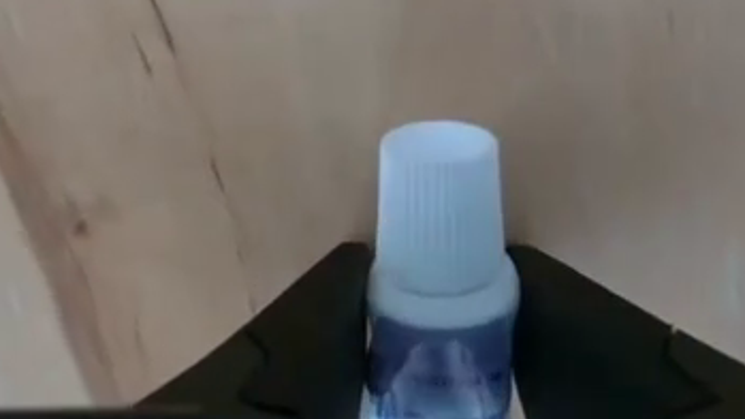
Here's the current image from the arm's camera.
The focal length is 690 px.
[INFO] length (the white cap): 1 in.
